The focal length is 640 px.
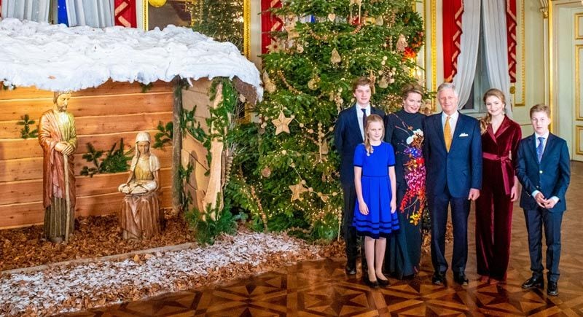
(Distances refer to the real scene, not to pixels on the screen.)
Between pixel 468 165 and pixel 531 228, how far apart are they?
64cm

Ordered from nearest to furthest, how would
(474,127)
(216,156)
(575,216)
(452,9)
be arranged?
(474,127), (216,156), (575,216), (452,9)

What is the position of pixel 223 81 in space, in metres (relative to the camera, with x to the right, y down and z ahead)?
(-0.60, -0.68, 5.65)

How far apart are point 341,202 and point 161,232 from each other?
176cm

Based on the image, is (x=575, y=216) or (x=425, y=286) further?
(x=575, y=216)

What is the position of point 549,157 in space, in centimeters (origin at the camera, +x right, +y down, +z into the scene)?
(183, -1, 453)

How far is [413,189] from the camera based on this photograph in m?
4.90

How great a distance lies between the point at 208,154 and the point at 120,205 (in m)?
1.18

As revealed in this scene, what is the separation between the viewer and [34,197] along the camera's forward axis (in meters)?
6.36

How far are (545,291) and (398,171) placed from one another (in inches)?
54.2

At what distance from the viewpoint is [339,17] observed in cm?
596

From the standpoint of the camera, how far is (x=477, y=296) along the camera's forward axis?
461 cm

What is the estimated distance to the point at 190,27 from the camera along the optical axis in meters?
7.78

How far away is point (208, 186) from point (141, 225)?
719mm

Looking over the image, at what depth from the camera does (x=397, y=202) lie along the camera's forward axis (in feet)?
16.1

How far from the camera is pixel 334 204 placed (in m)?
5.80

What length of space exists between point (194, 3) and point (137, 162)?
8.95 feet

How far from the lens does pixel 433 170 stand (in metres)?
4.78

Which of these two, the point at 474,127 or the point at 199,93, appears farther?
the point at 199,93

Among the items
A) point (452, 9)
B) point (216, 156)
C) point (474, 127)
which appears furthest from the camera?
point (452, 9)

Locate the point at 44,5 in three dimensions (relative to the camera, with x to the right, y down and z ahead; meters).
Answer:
(-2.51, -1.56, 6.50)

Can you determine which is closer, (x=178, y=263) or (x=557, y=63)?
(x=178, y=263)

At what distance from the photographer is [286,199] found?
6230 millimetres
